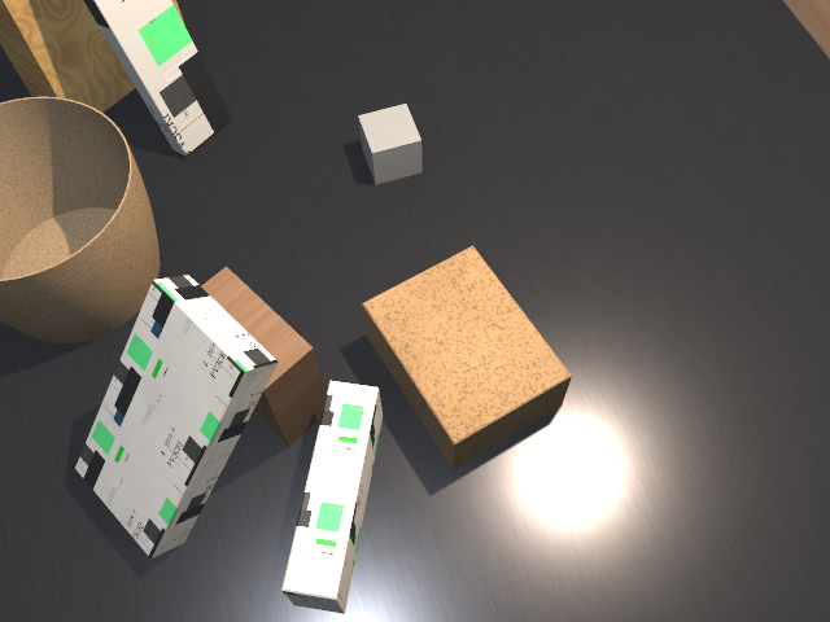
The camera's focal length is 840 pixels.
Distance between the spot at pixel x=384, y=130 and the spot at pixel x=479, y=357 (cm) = 16.7 cm
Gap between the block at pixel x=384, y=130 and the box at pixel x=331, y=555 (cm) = 15.3 cm
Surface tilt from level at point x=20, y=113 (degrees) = 89 deg
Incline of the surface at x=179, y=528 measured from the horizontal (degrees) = 90 deg
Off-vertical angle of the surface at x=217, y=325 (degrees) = 47 deg
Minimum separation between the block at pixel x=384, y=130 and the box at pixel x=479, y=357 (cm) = 8.6 cm
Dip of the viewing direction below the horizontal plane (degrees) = 61 deg
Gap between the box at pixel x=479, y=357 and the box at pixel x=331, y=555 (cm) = 1.6 cm
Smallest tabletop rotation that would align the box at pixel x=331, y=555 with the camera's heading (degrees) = 12 deg
